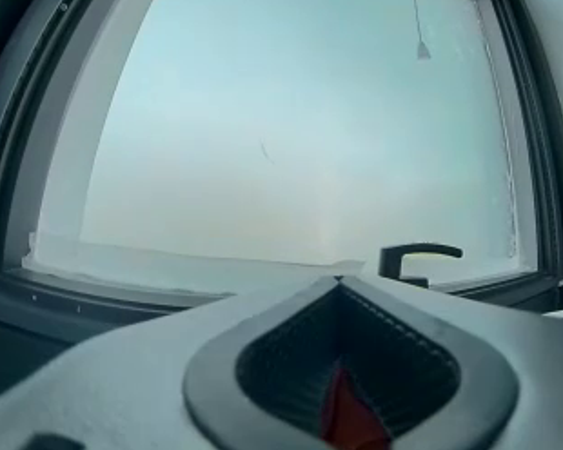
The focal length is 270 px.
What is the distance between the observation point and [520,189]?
1.483 ft

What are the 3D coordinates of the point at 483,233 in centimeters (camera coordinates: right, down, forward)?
(36.4, 3.4, 43.0)

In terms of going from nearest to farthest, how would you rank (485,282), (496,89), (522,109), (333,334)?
(333,334) → (485,282) → (522,109) → (496,89)

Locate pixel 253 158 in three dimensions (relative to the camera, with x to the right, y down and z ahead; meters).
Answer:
(-0.033, -0.073, 0.306)

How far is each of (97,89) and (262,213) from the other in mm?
226

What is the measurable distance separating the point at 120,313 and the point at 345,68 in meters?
0.390

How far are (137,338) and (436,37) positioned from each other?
63.6 cm

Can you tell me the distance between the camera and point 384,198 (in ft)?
1.178

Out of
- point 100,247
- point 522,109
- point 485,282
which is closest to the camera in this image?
point 100,247

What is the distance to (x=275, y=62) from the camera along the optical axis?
312mm

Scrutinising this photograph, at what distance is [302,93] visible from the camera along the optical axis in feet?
1.061

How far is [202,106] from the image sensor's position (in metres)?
0.289

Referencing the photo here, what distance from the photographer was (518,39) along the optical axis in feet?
1.320

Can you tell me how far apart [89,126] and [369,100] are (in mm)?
357

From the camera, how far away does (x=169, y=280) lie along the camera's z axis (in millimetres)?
281

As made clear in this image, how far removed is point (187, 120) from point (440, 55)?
488mm

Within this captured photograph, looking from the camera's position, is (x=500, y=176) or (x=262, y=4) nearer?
(x=262, y=4)

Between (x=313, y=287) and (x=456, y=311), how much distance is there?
0.051 metres

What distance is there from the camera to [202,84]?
0.943 ft

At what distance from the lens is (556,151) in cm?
39.2

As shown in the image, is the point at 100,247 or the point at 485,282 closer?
the point at 100,247

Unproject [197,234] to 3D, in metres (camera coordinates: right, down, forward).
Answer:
(-0.086, 0.012, 0.289)

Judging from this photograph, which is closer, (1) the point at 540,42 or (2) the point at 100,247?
(2) the point at 100,247
